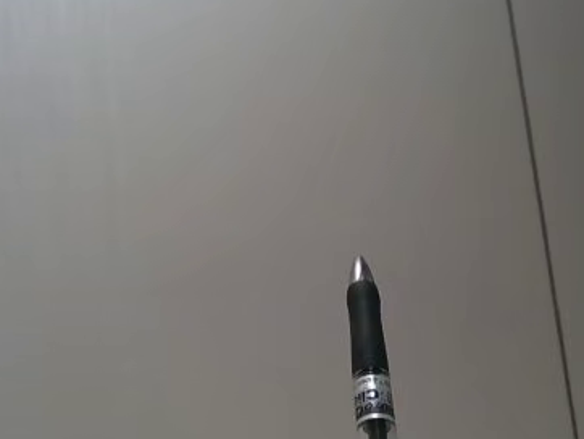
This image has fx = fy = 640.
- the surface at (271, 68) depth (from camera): 53.2 cm
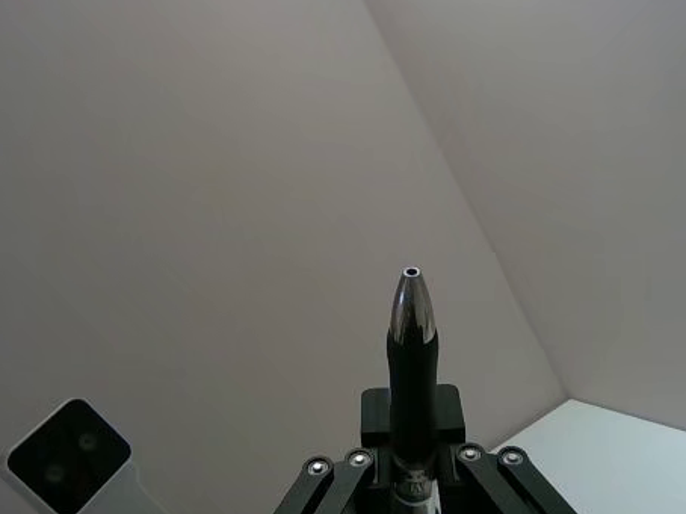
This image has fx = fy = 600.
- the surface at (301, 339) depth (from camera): 78.1 cm
